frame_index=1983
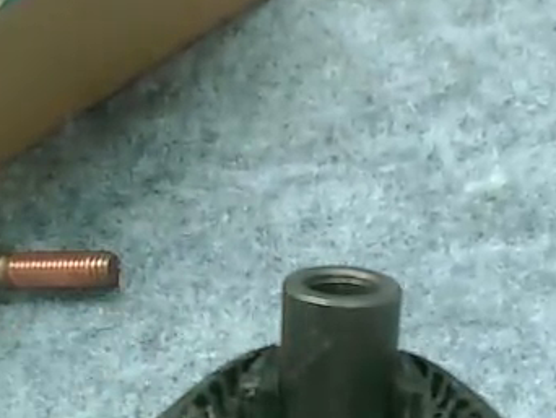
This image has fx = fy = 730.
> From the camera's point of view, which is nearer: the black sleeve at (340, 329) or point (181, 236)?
The black sleeve at (340, 329).
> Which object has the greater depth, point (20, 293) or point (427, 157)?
Point (20, 293).
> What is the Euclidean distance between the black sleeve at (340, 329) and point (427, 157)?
7.8 centimetres.
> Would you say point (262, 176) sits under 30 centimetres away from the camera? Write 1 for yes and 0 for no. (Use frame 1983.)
1
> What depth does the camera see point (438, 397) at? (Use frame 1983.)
10.9 centimetres.
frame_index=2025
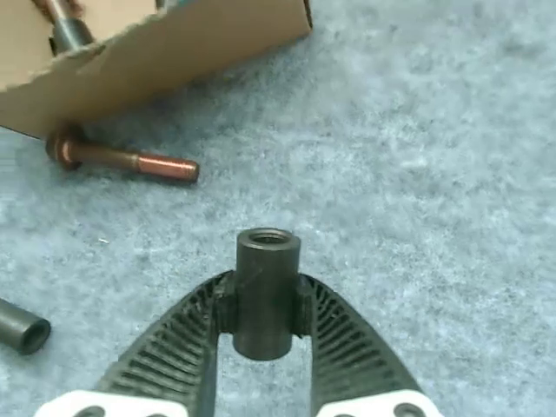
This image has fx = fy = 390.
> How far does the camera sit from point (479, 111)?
16.5 centimetres.
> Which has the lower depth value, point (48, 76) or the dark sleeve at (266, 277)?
The dark sleeve at (266, 277).
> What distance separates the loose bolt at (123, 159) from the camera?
18.7 centimetres.
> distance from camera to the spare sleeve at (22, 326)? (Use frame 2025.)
17.9 centimetres.
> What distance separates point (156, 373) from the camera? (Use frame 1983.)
19.0 centimetres.
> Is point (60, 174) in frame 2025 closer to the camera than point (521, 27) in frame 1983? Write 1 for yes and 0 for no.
0
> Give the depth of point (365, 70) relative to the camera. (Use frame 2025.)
17.8 centimetres.
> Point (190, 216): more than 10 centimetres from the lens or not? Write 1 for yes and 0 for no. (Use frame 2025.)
1
